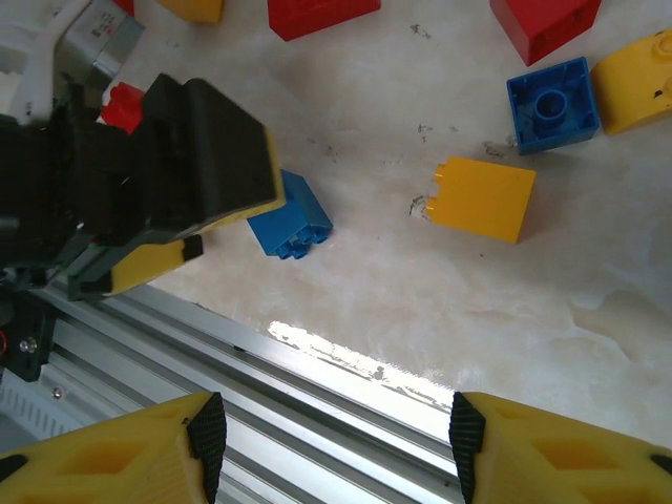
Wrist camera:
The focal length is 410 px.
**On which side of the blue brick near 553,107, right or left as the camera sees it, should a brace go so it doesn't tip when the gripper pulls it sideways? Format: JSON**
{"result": "left"}

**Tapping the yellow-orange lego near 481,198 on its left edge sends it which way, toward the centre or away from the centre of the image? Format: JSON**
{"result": "away from the centre"}

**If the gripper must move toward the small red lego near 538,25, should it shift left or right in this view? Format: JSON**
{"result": "right"}

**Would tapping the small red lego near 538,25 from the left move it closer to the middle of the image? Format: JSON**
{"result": "no"}

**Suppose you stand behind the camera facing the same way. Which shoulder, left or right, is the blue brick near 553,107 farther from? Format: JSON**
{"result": "left"}

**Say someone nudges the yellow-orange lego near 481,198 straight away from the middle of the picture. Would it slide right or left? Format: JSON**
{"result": "right"}

